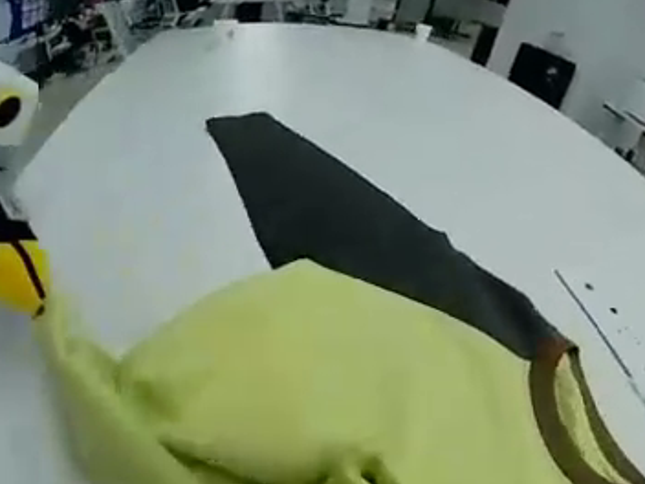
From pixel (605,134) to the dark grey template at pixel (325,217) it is 2630 millimeters.
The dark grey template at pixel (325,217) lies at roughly 325 millimeters from the camera.
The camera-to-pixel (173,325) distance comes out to 202 millimeters.
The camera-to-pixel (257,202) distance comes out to 334 millimeters.
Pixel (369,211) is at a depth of 339 millimeters.
